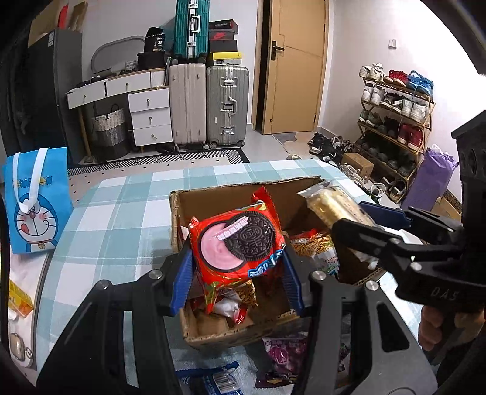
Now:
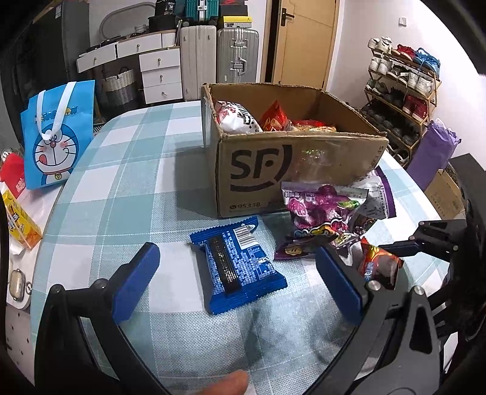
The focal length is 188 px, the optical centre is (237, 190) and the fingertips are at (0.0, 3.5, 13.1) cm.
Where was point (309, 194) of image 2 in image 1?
[292, 341]
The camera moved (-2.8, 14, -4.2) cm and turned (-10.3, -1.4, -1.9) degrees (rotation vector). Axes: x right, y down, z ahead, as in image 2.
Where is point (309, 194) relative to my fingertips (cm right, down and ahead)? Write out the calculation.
Match in image 1: (292, 341)
Lens distortion: too large to triangulate
Estimated depth ≈ 22.7 cm
Right of the camera ≈ 9.1 cm
Down from the camera ≈ 0.5 cm
From the fingertips = (right, down, depth) - fingertips = (9.1, 0.5, 22.7) - (0.0, 3.5, 13.1) = (9.1, -3.0, 9.6) cm
Is that point where the fingertips would close? no
